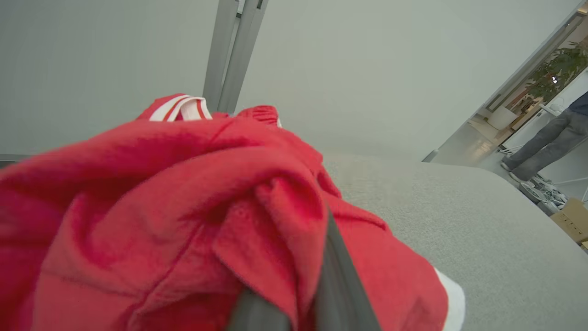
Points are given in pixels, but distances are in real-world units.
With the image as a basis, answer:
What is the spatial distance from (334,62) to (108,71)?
455mm

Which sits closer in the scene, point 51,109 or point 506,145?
point 51,109

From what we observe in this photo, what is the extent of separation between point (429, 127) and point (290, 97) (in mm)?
613

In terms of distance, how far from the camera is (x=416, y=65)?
61.6 centimetres

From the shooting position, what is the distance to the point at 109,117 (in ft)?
1.45

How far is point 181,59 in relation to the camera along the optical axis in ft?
1.37

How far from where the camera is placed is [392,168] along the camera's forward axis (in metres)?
0.39

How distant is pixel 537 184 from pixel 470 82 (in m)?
2.41

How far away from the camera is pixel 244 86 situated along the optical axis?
1.635 feet

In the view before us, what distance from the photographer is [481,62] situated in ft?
2.27

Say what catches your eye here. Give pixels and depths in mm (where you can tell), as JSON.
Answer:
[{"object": "striped jersey", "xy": [179, 105]}, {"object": "plain red garment", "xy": [183, 220]}, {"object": "seat", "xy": [460, 229], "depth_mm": 323}]

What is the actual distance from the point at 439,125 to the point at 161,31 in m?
0.95

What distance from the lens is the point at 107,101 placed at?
421 millimetres

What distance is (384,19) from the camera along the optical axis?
491mm

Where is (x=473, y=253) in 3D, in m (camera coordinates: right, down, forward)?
(0.242, 0.118, 0.293)

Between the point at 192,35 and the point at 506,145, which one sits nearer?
the point at 192,35

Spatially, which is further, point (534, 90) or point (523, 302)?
point (534, 90)

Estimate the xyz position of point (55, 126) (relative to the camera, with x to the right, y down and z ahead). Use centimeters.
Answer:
(-46.0, -7.5, 41.4)
